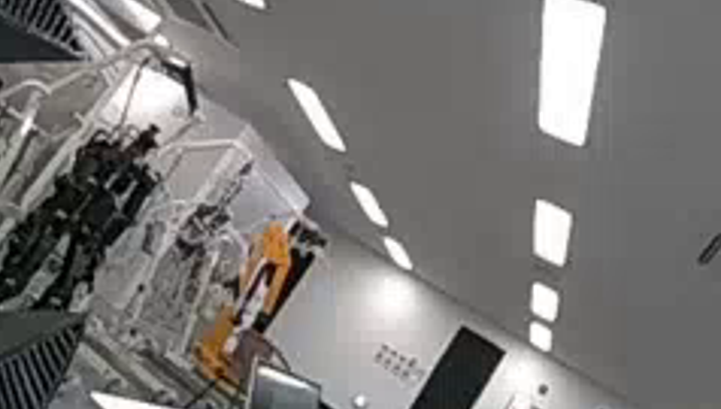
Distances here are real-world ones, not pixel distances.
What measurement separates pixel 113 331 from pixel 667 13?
4195 millimetres

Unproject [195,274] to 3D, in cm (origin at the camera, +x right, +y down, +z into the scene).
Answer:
(-128.4, 53.8, 501.6)

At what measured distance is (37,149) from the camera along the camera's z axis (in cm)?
384.4

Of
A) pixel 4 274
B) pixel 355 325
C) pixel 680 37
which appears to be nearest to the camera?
pixel 680 37

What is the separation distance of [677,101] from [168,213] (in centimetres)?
355.0

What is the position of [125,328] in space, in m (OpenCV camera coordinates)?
(-1.814, 0.957, 4.954)

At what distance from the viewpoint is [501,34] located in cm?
334.7

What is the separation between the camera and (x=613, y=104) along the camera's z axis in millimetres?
3370

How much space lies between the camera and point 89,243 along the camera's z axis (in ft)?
10.751

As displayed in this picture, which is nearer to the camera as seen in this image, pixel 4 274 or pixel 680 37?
pixel 680 37

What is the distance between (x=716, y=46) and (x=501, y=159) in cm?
208.5

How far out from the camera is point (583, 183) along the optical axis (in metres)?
4.285

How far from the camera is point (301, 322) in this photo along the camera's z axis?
23.892 ft

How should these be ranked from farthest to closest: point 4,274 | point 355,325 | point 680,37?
point 355,325 → point 4,274 → point 680,37

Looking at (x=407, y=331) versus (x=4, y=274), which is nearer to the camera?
(x=4, y=274)

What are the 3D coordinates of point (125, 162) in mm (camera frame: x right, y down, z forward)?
(-1198, -216, 3250)

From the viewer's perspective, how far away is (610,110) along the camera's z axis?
343.2 centimetres

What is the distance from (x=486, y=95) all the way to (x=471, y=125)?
48.3 cm

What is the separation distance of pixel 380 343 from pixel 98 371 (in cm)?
380.8

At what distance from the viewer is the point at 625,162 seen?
3.775 m

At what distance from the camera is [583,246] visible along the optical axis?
204.46 inches

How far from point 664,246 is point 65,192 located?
3664 mm
